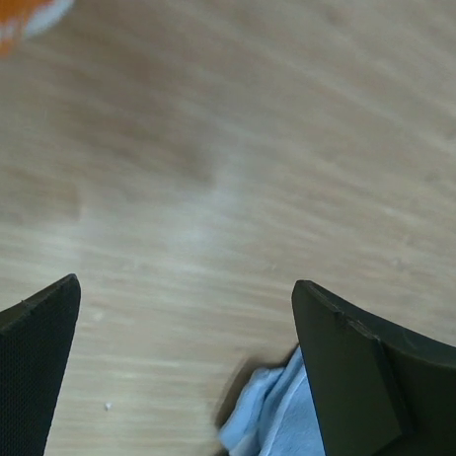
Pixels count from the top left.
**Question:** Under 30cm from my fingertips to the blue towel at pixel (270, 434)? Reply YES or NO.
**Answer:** YES

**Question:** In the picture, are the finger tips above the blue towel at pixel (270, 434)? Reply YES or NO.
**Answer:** YES

